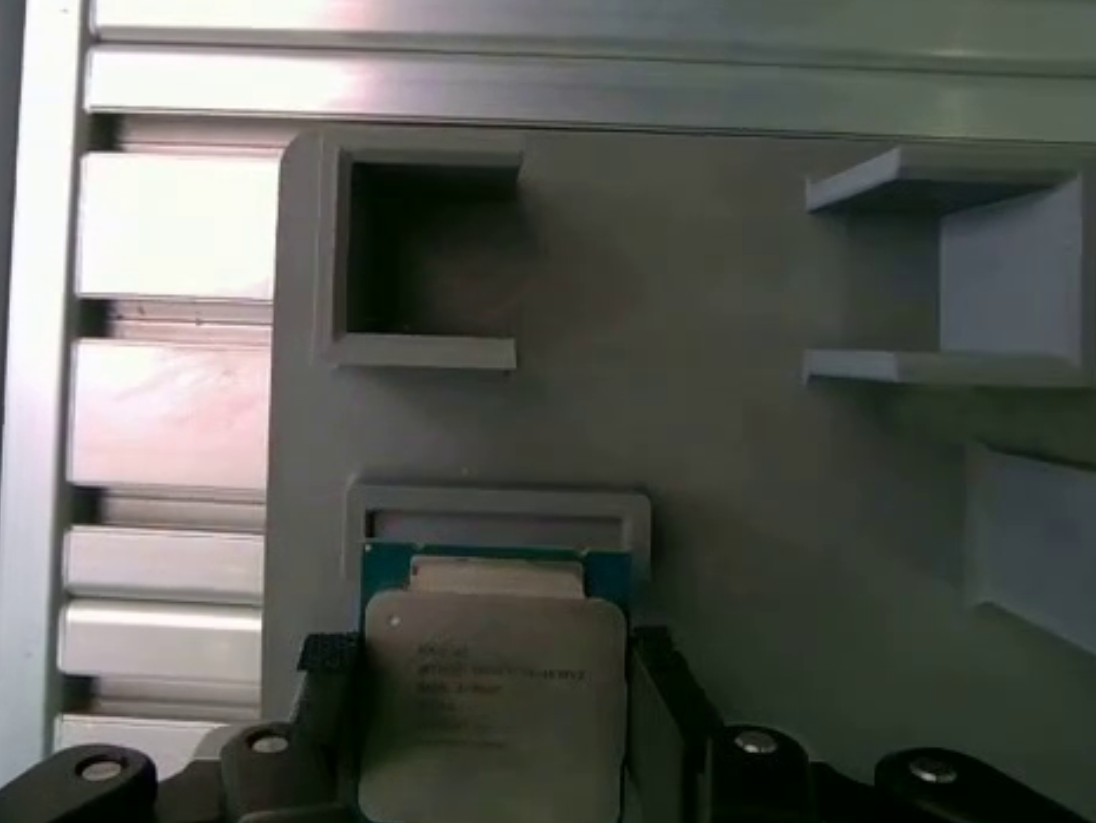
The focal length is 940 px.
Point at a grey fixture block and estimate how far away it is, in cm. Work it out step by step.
Pixel: (1009, 215)
Edge pixels: (951, 147), (951, 383)
Size in the image = 383 - 147 = 236 px
Physical size: about 3.9 cm
Distance from the camera = focal length * physical size / size in the image = 940 * 3.9 / 236 = 15.5 cm
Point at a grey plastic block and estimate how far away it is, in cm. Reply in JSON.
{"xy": [1083, 552], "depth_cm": 15.6}
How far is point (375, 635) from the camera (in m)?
0.150
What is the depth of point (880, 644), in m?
0.186
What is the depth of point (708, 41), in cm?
19.9
